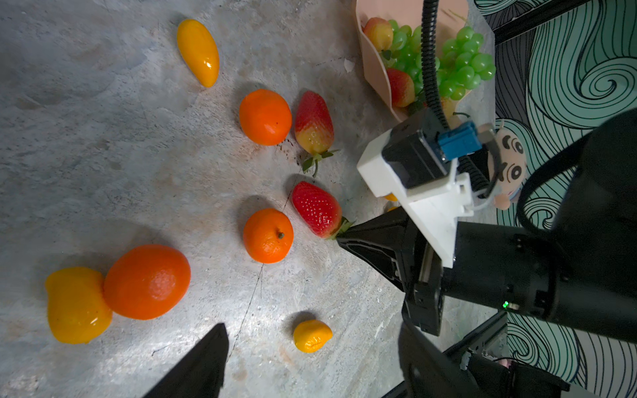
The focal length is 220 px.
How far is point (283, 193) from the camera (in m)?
0.21
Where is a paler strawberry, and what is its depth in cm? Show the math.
Location: (313, 122)
Opposite edges: (305, 92), (320, 159)
Apparent size = √((320 - 305)² + (159 - 92)²) = 69 px
Physical size ≈ 6.2 cm
Distance = focal length × physical size / apparent size = 220 × 6.2 / 69 = 19.8 cm
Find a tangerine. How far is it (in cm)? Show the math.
Location: (265, 117)
Opposite edges: (241, 128), (289, 107)
Apparent size = √((289 - 241)² + (128 - 107)²) = 52 px
Physical size ≈ 4.1 cm
Distance = focal length × physical size / apparent size = 220 × 4.1 / 52 = 17.3 cm
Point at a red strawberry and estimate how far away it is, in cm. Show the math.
Location: (317, 209)
Opposite edges: (300, 182), (336, 234)
Apparent size = √((336 - 300)² + (234 - 182)²) = 63 px
Physical size ≈ 6.1 cm
Distance = focal length × physical size / apparent size = 220 × 6.1 / 63 = 21.3 cm
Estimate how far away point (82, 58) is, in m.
0.14
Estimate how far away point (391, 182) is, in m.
0.13
